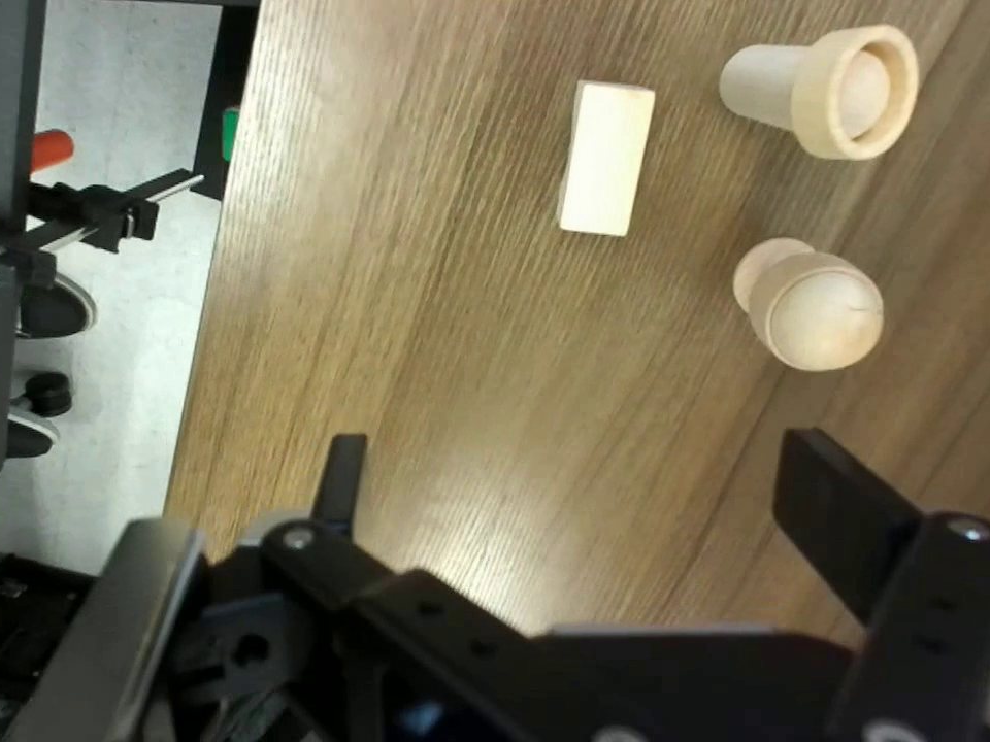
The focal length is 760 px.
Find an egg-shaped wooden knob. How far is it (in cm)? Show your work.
Location: (812, 302)
Edges: (770, 351), (842, 259)
Apparent size = √((842 - 770)² + (351 - 259)²) = 117 px
Physical size ≈ 4.5 cm
Depth = focal length · physical size / apparent size = 760 · 4.5 / 117 = 29.2 cm
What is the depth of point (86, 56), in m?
0.998
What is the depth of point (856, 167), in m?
0.342
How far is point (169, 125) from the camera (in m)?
1.031
